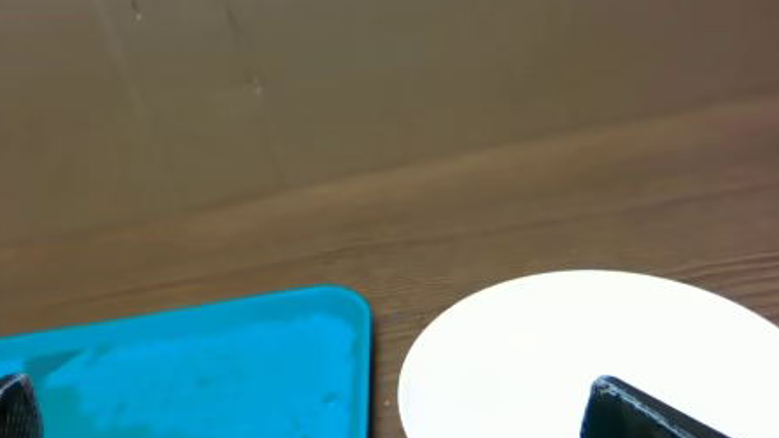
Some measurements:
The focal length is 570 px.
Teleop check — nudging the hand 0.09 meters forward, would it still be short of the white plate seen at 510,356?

yes

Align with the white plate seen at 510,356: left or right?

right

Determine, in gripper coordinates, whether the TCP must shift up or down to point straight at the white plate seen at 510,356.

down

